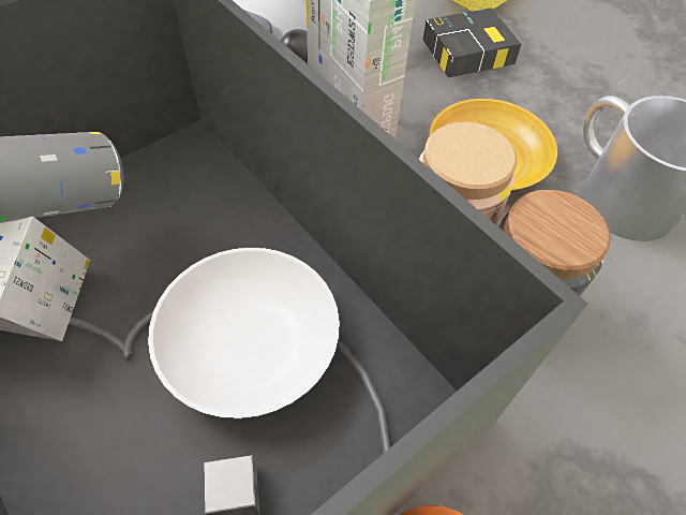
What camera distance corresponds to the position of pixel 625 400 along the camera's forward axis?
41.7 centimetres

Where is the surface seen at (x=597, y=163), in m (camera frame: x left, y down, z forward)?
(-0.225, -0.083, 0.501)

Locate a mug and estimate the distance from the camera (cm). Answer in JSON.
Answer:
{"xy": [634, 175], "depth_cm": 45.3}

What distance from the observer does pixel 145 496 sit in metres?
0.37

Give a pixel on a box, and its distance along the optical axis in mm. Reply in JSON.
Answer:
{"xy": [471, 42], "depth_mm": 610}

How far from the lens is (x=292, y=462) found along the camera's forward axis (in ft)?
1.25

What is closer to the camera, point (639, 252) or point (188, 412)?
point (188, 412)

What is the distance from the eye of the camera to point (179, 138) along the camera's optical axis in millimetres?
550

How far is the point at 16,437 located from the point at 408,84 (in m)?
0.48

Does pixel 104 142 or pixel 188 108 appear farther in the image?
pixel 188 108

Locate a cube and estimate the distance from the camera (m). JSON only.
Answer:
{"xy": [232, 487], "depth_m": 0.345}

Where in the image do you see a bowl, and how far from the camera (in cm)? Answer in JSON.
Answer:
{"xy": [243, 333], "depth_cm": 42.8}

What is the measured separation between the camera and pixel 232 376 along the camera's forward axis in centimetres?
40.8

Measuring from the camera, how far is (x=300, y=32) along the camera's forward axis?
58.5cm

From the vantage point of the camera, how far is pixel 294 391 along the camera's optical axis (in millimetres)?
388

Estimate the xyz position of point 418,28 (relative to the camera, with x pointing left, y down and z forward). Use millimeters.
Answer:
(-89, -270, 667)

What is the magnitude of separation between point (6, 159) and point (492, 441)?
36.4 cm

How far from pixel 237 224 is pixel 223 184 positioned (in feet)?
0.16

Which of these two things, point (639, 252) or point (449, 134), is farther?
point (639, 252)

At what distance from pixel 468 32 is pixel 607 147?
22.2 cm

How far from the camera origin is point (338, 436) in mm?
393
